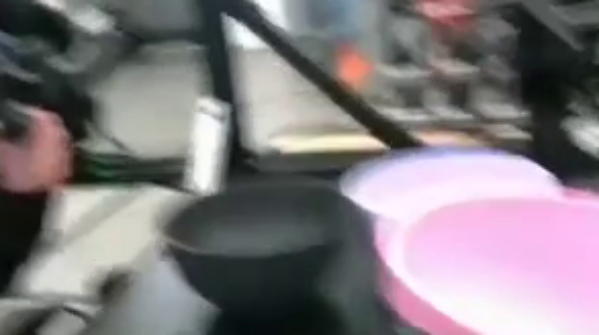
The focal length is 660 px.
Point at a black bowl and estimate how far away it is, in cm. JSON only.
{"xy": [219, 233], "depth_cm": 55.2}
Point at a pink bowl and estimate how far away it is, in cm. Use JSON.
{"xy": [591, 297], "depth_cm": 30.1}
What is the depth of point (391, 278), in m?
0.26
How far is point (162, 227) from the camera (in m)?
0.51
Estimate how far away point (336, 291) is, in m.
0.52
